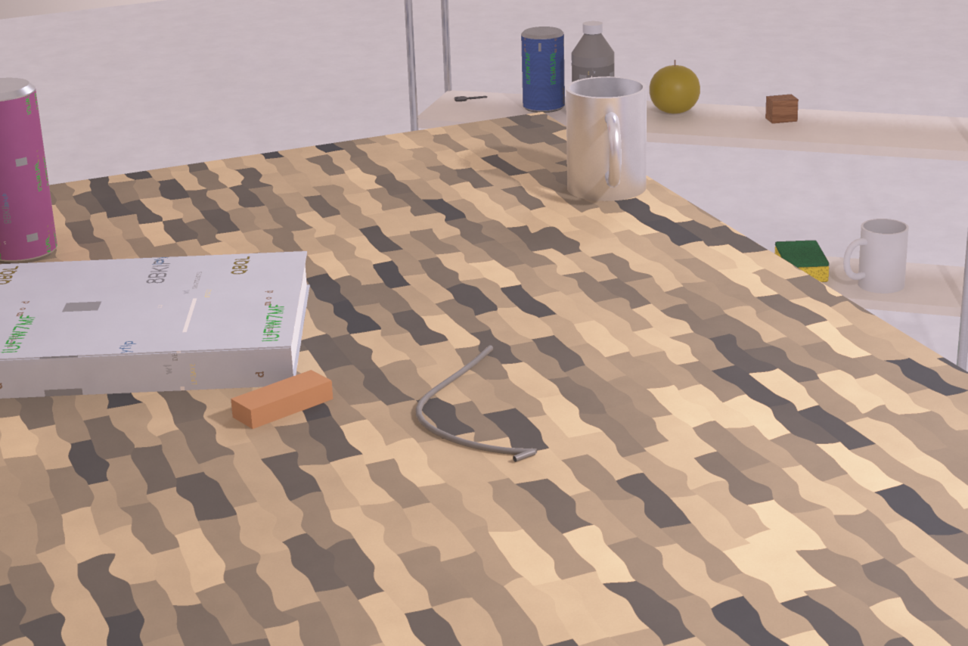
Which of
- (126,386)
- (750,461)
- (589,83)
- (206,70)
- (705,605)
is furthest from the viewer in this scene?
(206,70)

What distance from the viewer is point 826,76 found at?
463.9 centimetres

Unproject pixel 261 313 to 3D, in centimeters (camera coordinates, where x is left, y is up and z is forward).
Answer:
(14.7, 0.6, 113.7)

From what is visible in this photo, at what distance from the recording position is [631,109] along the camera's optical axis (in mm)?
1378

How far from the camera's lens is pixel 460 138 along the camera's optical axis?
1.57m

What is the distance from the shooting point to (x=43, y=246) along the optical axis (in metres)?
1.31

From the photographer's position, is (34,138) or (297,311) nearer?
(297,311)

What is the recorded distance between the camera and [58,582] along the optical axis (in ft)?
2.91

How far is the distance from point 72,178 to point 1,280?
290.5cm

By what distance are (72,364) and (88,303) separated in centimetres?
8.7

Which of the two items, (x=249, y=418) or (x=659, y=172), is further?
(x=659, y=172)

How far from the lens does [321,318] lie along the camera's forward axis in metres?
1.20

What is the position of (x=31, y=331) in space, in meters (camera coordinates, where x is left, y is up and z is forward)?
(0.295, -0.006, 1.121)

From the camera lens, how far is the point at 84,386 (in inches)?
42.96

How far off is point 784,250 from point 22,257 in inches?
62.44

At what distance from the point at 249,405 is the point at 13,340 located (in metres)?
0.18

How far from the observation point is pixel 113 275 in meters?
1.21
